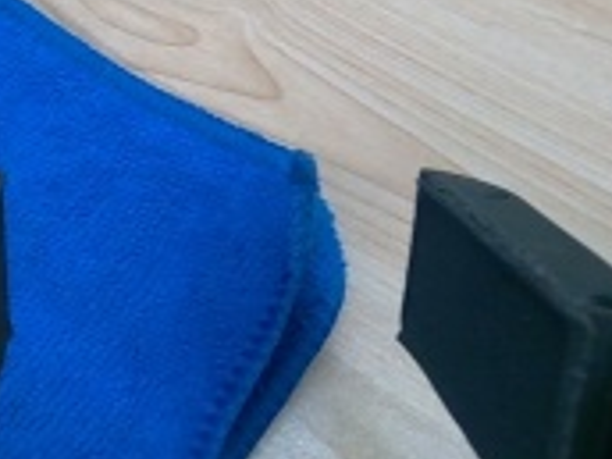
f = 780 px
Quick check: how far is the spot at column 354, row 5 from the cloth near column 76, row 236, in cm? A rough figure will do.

9 centimetres

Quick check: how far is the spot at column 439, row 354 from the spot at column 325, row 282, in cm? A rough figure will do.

6 centimetres

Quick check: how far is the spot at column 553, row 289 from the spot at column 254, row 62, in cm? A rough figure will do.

12 centimetres

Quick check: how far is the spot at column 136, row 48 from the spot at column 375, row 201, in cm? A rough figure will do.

7 centimetres

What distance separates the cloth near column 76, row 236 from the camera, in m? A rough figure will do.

0.16 metres

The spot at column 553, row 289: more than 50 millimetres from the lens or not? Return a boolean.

True

